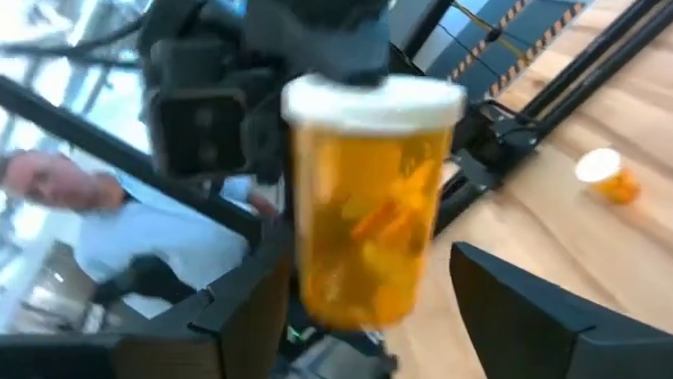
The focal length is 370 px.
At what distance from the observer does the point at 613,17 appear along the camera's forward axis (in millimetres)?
624

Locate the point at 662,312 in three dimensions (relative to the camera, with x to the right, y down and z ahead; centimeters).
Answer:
(33.1, 12.5, 36.7)

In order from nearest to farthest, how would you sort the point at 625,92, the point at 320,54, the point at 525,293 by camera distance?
the point at 525,293, the point at 320,54, the point at 625,92

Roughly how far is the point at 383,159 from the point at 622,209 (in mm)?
504

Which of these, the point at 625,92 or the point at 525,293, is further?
the point at 625,92

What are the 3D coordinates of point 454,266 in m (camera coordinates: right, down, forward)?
(0.034, 0.022, 0.105)

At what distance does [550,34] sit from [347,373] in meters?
2.18

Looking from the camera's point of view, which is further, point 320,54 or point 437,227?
point 437,227

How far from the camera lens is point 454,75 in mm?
2656

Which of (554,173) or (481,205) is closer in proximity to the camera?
(554,173)

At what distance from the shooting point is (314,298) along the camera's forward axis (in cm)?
10.4

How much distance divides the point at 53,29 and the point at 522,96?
15.315 ft

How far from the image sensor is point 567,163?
1.796 feet

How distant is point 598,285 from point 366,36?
46.3 cm

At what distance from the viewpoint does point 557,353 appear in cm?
6.1

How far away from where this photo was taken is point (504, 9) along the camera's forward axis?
264.9cm

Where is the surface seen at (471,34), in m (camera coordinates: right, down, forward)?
(1.018, -1.166, 2.769)

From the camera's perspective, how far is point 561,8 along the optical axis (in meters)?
2.14

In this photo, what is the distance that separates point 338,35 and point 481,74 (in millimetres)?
2556

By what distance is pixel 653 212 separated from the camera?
0.42 m

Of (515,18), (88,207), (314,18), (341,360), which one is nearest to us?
(314,18)

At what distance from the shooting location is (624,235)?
1.418 feet

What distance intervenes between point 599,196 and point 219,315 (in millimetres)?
559
